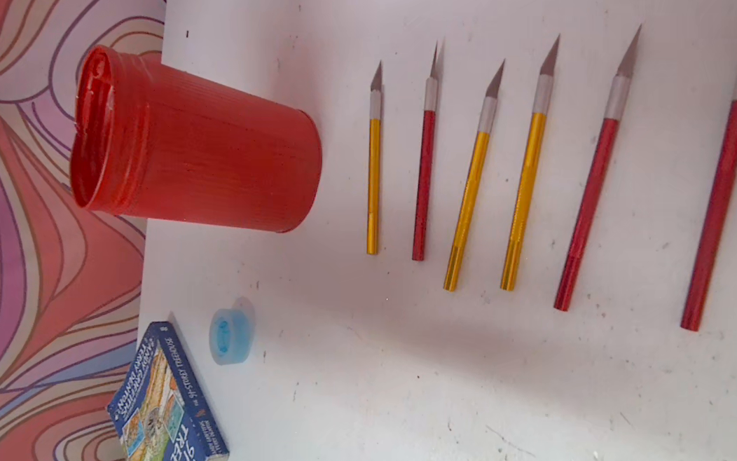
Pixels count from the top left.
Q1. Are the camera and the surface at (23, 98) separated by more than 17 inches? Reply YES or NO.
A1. YES

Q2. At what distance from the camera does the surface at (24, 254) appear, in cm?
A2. 67.3 centimetres

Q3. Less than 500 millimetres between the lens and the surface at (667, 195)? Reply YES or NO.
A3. YES

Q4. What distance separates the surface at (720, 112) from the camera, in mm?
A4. 196 millimetres

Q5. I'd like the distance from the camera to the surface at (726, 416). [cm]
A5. 18.2 centimetres

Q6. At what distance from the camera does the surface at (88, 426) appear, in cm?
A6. 71.8 centimetres

